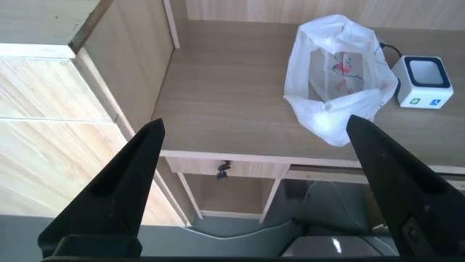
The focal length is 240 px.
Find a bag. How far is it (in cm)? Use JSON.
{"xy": [341, 80], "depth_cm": 61.8}
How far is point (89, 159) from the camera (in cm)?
52.7
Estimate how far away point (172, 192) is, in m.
0.757
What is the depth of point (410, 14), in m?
0.704
